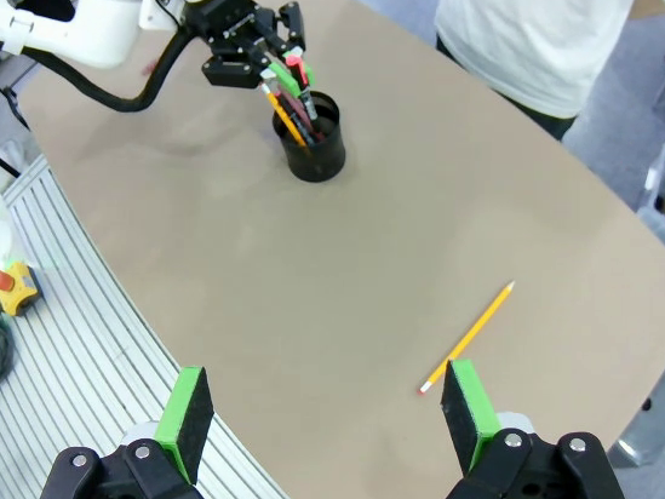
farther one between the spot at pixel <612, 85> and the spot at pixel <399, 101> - The spot at pixel <612, 85>.
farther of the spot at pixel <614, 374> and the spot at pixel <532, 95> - The spot at pixel <532, 95>.
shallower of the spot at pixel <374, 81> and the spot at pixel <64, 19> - The spot at pixel <374, 81>.
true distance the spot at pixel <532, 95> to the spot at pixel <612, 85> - 1455 mm.
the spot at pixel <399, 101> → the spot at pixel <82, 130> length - 544 mm.
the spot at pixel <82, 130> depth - 674 mm.
